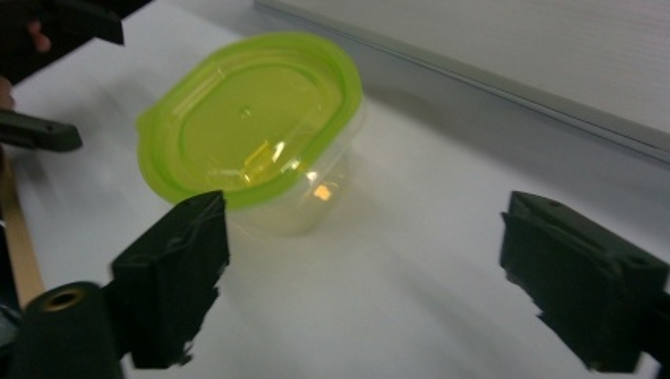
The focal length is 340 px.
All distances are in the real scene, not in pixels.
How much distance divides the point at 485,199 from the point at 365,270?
6.9 centimetres

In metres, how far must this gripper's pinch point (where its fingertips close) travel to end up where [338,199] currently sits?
0.08

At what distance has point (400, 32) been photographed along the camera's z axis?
0.23m

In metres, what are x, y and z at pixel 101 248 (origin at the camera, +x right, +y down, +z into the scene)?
(-0.147, 0.038, 0.216)

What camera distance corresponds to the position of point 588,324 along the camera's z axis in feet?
0.21

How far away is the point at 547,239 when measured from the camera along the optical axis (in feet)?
0.25

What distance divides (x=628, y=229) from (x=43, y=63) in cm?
51.9

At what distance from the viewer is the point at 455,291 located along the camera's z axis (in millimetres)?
151

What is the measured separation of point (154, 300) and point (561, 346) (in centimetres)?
14.3

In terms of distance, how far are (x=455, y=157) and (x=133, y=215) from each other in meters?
0.20

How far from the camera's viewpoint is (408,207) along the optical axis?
0.18 metres

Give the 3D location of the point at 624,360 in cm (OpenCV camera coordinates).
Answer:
(5.4, 3.2, 6.4)

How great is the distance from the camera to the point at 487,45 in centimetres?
20.1

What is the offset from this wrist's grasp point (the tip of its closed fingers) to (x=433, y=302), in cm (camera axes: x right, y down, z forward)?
(3.5, 4.3, 3.8)

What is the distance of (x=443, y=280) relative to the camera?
6.08 inches

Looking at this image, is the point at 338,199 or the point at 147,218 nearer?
the point at 338,199

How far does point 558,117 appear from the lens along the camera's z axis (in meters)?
0.18

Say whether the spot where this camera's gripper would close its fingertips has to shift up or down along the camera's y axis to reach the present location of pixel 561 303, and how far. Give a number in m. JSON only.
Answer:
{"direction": "down", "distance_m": 0.018}

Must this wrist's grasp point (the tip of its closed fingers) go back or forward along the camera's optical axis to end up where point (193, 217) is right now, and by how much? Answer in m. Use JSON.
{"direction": "back", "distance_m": 0.033}

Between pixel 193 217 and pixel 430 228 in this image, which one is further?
pixel 430 228

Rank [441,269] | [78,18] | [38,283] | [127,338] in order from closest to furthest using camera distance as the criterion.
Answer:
[127,338] → [441,269] → [38,283] → [78,18]

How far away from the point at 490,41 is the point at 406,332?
170 millimetres

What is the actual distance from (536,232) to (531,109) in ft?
0.45

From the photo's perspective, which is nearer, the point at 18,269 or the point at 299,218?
the point at 299,218

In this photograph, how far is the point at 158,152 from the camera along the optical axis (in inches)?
6.28

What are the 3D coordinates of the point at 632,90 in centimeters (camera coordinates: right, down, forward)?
(14.0, -4.6, 16.0)

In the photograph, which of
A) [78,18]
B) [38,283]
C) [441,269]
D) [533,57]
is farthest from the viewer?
[78,18]
